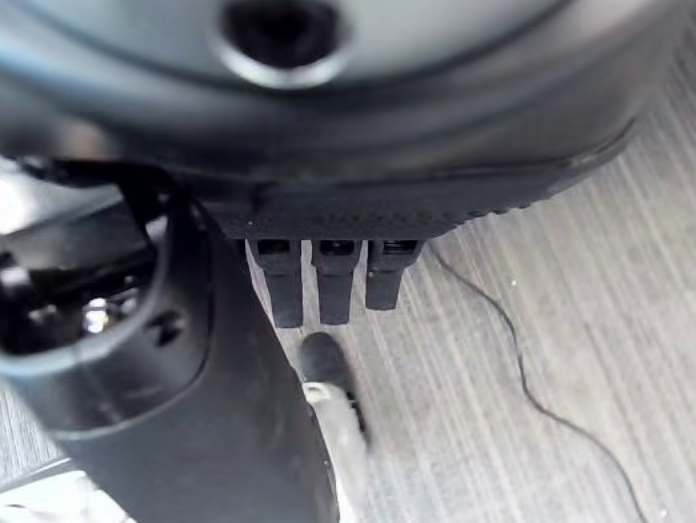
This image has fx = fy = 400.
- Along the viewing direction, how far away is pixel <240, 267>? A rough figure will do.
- 73 mm
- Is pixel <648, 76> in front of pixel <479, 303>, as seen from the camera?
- Yes
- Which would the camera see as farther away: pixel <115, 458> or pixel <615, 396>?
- Pixel <615, 396>
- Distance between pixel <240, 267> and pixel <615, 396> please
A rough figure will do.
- 705 mm
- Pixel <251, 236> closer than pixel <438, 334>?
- Yes
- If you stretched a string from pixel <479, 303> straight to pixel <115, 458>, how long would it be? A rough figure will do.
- 610 mm
